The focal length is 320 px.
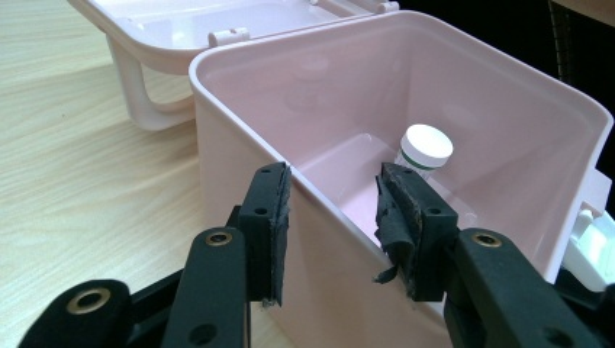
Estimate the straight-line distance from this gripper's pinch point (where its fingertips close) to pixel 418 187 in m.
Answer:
0.03

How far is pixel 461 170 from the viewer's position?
284mm

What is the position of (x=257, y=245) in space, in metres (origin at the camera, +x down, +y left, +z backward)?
(0.017, 0.011, -0.073)

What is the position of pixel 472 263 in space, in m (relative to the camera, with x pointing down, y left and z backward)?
(0.017, -0.032, -0.061)

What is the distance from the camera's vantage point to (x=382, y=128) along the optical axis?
321mm

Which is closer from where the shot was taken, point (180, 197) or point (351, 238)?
point (351, 238)

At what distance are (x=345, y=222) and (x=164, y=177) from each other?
0.654 feet

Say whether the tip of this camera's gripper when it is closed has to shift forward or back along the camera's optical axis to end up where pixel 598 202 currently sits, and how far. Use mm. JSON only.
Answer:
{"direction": "forward", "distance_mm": 24}

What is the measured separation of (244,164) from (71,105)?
24.5 centimetres

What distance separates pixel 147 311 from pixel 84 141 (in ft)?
0.81

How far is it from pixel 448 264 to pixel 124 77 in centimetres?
23.7

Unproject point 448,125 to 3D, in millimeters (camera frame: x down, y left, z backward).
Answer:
(-42, -126, -276)

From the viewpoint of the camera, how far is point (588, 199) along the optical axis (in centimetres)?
13.6

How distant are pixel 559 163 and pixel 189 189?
0.889 feet

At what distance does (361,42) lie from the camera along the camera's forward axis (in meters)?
0.24

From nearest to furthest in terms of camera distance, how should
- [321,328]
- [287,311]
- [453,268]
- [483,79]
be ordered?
[453,268], [321,328], [287,311], [483,79]

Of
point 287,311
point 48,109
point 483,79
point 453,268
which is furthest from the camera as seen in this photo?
point 48,109

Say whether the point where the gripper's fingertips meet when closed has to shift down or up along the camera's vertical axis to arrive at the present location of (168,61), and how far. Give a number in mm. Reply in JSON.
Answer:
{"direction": "up", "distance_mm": 71}

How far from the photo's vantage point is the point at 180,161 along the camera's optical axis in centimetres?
26.0

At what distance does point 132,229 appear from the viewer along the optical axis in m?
0.21

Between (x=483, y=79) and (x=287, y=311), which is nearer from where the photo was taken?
(x=287, y=311)

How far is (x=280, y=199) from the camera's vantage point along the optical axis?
0.08 meters

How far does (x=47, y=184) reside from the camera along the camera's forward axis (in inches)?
8.65

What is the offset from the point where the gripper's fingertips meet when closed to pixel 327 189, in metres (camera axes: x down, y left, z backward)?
(0.007, -0.007, -0.157)

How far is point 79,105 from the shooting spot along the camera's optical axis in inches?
10.97

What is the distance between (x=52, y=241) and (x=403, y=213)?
0.22m

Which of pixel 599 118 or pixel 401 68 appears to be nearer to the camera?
pixel 599 118
